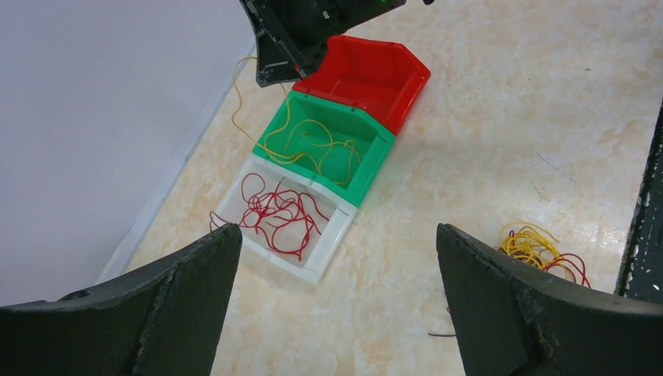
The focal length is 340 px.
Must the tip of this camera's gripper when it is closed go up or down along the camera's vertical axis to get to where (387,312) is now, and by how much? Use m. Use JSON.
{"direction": "down", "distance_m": 0.141}

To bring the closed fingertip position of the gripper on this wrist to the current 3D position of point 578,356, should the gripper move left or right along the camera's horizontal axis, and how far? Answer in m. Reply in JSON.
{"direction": "right", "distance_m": 0.044}

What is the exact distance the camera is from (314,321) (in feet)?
1.531

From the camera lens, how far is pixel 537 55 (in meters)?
0.499

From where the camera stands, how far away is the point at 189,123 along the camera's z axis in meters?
0.705

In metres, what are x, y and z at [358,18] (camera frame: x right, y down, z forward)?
(0.020, -0.153, 0.304)

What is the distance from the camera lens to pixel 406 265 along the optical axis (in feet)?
1.481

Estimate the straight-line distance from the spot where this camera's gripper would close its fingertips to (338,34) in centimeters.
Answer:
24.7

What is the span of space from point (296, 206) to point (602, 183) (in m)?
0.408

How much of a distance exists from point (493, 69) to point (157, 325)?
1.846 ft

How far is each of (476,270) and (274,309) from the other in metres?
0.439

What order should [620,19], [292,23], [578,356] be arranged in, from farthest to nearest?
[620,19], [292,23], [578,356]

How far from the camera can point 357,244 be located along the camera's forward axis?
487mm

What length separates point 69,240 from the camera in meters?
0.574

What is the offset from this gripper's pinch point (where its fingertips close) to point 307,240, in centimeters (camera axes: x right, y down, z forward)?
(-4.4, 6.0, 36.0)

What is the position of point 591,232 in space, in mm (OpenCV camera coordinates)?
(298, 51, 391)

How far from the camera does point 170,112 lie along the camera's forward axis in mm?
661

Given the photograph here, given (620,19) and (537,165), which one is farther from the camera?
(620,19)

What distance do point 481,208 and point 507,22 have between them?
1.048ft

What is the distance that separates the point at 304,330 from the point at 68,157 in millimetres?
465

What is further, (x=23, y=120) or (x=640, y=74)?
(x=23, y=120)

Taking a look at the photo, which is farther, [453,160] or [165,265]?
[453,160]

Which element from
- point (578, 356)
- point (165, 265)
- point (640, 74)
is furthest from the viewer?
point (640, 74)

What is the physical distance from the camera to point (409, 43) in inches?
23.45

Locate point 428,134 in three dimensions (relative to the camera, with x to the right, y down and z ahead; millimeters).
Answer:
(139, -82, 514)

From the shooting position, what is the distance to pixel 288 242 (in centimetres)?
52.0

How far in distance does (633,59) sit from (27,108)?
33.19 inches
